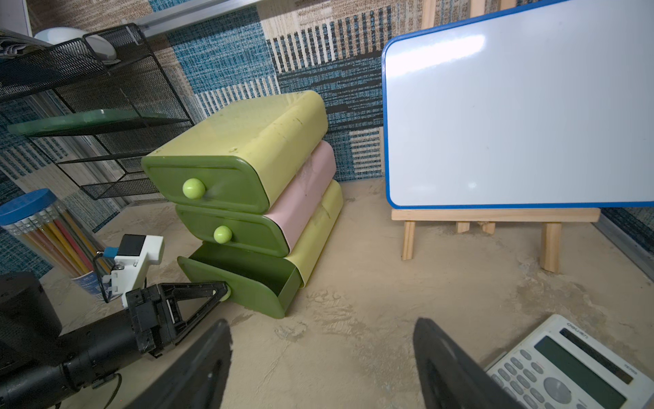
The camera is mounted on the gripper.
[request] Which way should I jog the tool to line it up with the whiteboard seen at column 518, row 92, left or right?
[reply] right
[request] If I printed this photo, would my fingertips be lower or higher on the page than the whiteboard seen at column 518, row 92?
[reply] lower
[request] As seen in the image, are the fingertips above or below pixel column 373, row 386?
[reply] above
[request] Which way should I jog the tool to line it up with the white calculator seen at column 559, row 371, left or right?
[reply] right
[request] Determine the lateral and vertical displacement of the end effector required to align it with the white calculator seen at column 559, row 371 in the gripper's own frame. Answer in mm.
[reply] right 231 mm; down 150 mm
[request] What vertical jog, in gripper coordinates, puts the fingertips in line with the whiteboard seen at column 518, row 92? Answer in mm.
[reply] up 75 mm
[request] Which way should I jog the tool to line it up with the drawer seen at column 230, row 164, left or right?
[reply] left
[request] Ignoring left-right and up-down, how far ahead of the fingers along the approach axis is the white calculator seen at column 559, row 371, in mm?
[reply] approximately 71 mm
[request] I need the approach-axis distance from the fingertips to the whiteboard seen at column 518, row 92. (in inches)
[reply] approximately 9.1 in
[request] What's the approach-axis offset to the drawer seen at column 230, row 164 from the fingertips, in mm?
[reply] approximately 171 mm
